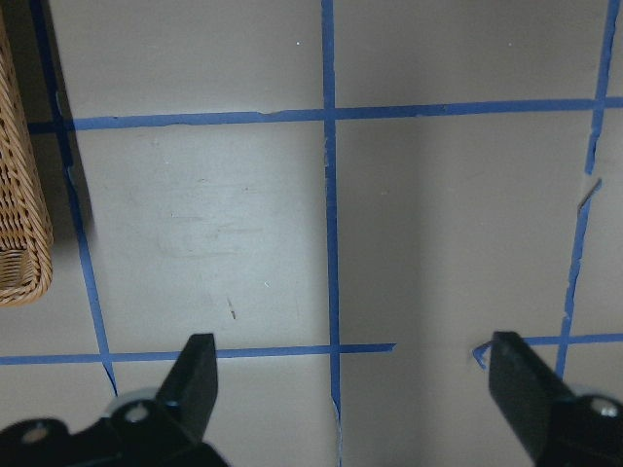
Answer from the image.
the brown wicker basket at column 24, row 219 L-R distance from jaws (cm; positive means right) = -25.5
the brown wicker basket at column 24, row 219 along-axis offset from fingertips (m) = 0.208
